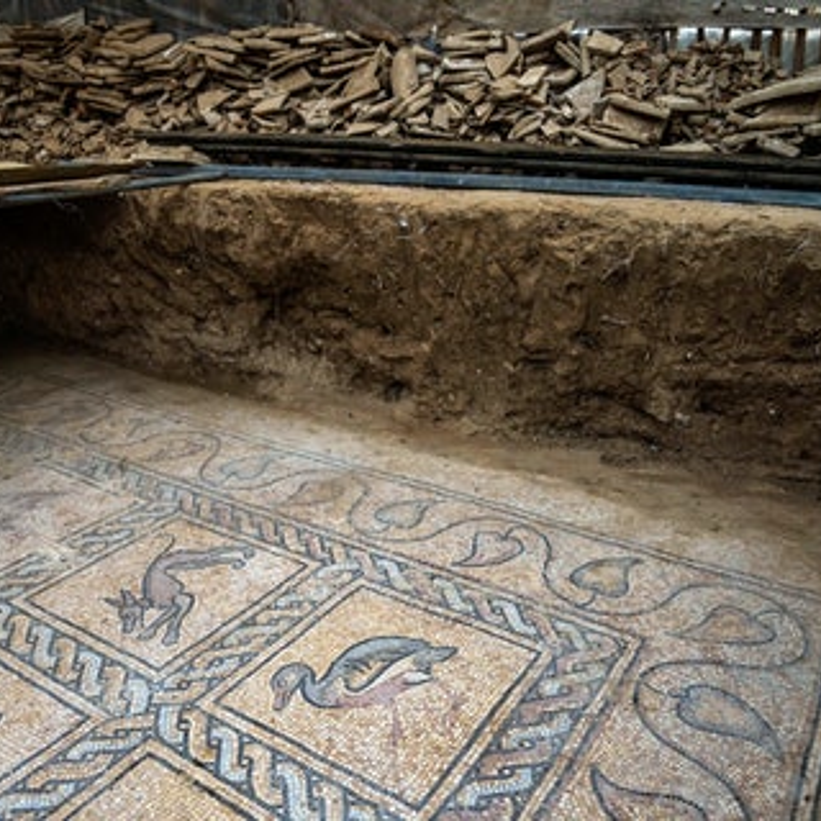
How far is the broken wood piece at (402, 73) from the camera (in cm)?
449.0
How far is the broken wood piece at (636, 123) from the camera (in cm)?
361.0
